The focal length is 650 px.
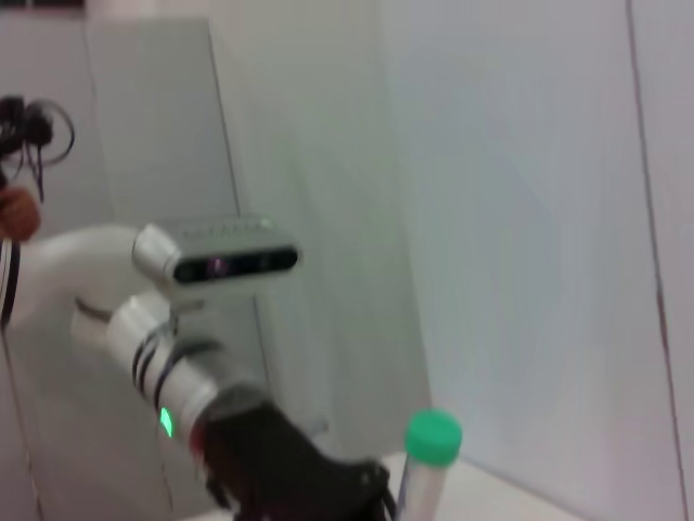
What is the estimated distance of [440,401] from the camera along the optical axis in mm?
975

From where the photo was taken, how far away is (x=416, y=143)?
2.944 feet

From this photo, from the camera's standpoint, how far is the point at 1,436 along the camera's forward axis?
214.6cm

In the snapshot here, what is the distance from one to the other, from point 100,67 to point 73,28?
13.6 cm

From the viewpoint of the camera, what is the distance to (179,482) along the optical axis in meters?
2.33

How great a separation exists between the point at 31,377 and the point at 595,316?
2022 millimetres

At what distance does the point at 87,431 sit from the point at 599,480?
1944 mm

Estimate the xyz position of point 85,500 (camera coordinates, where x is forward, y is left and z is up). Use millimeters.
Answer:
(2217, 900, -798)

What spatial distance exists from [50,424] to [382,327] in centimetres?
139.0

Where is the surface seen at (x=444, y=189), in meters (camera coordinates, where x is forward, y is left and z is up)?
(0.851, -0.116, 0.094)

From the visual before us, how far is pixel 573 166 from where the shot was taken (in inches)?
24.79

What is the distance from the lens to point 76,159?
2.03m

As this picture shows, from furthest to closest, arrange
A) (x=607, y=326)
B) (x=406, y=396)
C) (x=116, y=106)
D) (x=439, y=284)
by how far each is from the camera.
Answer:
(x=116, y=106)
(x=406, y=396)
(x=439, y=284)
(x=607, y=326)

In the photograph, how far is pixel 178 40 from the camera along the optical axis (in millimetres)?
2113

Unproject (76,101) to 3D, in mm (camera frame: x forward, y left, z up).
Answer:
(2033, 852, 493)

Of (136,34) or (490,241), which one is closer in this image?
(490,241)

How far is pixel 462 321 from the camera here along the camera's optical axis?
874mm

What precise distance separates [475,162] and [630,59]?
24.8 centimetres

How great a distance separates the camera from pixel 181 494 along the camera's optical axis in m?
2.33

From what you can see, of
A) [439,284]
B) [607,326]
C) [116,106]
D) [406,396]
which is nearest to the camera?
[607,326]

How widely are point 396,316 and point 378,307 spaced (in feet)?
0.23

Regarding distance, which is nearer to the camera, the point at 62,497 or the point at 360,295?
the point at 360,295

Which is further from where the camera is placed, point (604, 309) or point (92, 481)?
point (92, 481)
